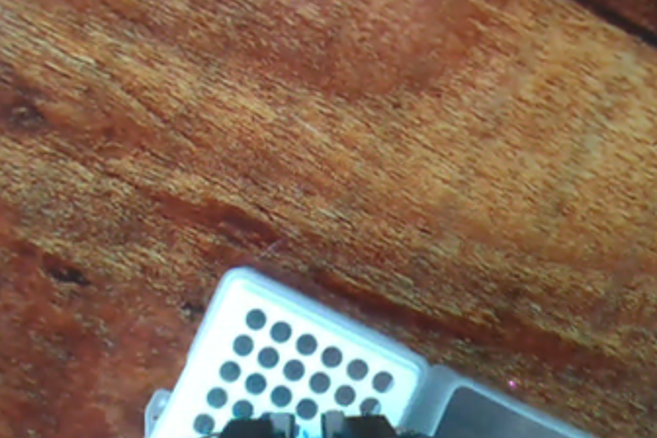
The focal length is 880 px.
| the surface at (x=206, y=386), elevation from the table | 5.6 cm |
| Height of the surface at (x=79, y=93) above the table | 0.0 cm |
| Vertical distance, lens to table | 38.4 cm |
